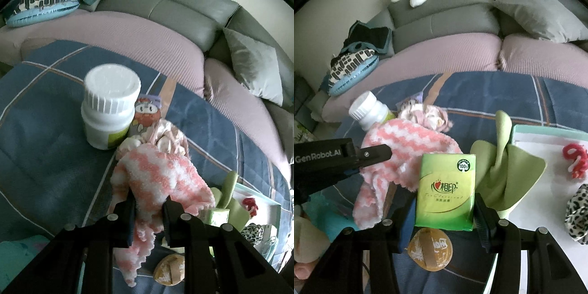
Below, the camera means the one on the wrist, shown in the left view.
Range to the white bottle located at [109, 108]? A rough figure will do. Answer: about 11 centimeters
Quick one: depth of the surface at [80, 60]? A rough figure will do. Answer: about 23 centimeters
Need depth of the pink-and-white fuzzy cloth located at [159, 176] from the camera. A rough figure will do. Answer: about 10 centimeters
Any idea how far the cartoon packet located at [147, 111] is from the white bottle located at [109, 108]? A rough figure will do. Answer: about 9 centimeters
